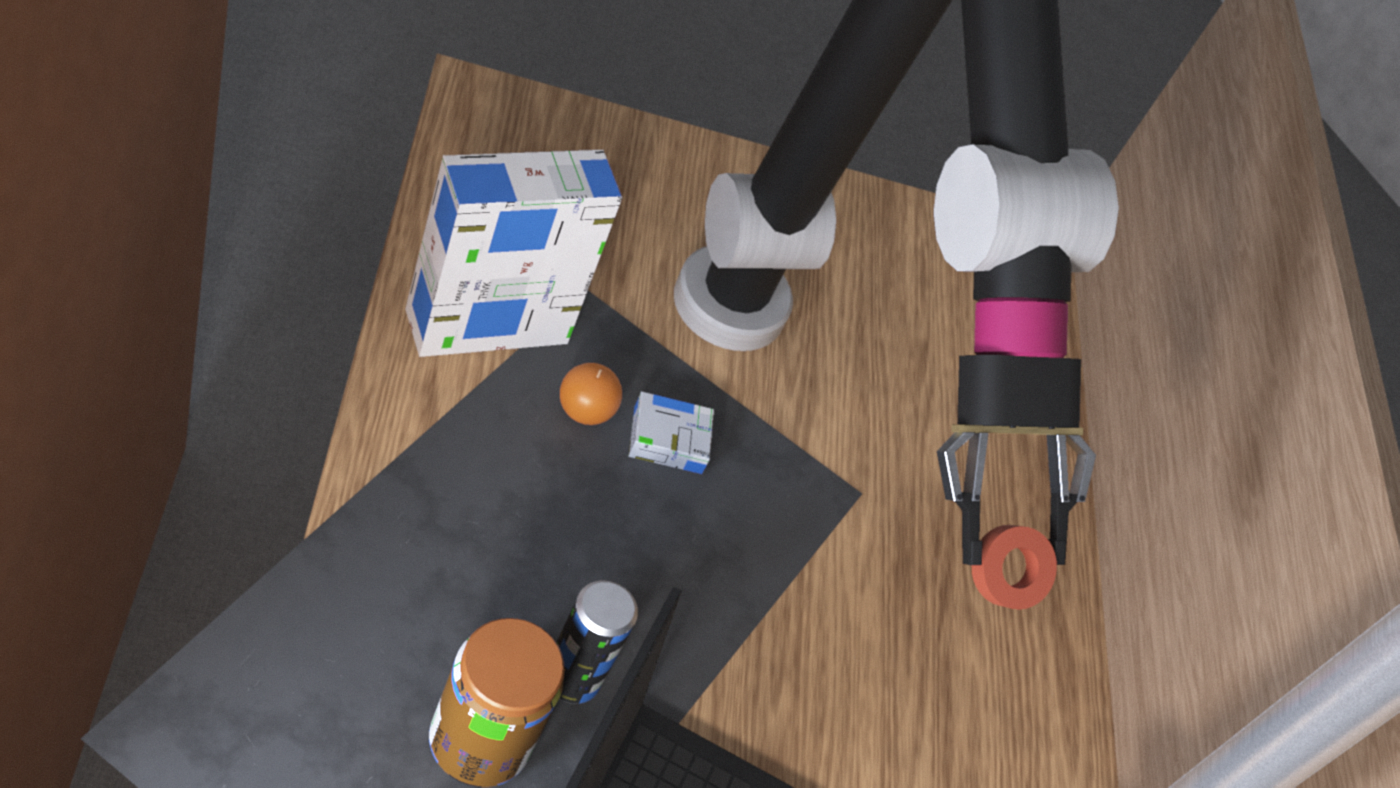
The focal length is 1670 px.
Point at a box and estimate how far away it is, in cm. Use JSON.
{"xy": [671, 433], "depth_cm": 165.8}
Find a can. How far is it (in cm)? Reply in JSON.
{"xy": [594, 638], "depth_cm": 138.6}
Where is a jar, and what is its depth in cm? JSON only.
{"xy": [496, 702], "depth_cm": 129.8}
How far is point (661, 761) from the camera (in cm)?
145.8
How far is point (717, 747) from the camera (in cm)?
148.3
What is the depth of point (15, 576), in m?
1.51
